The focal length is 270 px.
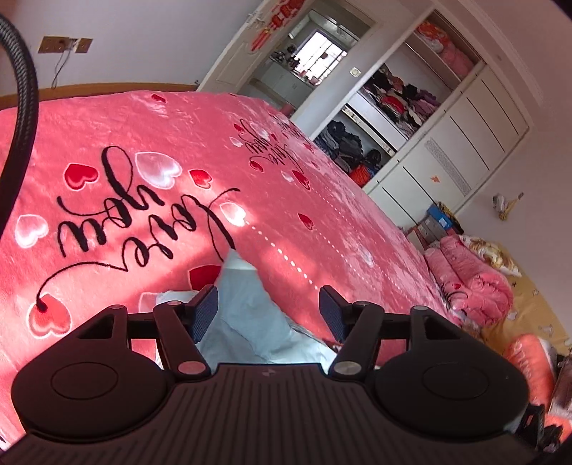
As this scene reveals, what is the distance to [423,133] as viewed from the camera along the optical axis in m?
1.995

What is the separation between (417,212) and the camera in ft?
7.404

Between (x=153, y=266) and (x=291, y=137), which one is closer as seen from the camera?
(x=153, y=266)

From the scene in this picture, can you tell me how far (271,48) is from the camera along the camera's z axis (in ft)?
8.038

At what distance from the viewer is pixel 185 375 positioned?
0.058m

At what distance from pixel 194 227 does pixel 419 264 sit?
1.212 metres

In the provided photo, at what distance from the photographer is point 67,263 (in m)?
0.193

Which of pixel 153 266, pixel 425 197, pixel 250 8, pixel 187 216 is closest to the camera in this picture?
pixel 153 266

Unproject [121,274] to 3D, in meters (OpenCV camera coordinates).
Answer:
(-0.142, 0.048, 0.229)

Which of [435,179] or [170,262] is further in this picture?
[435,179]

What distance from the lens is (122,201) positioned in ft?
0.949

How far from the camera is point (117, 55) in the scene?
1.130 meters

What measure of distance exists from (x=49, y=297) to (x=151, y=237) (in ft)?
0.467

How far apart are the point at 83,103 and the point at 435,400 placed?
50.8 cm

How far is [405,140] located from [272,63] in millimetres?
3766

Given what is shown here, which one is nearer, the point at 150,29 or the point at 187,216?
the point at 187,216

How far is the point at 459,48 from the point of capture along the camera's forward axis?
1.641m

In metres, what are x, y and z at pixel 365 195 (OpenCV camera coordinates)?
(0.499, -0.151, 1.336)

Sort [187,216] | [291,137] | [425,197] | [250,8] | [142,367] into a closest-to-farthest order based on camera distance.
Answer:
[142,367]
[187,216]
[291,137]
[250,8]
[425,197]

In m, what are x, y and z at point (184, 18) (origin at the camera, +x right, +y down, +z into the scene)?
(-0.547, -1.325, 1.303)

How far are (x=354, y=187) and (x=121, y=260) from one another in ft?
3.946

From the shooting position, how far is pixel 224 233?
0.380m

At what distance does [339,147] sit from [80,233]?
7.905 ft
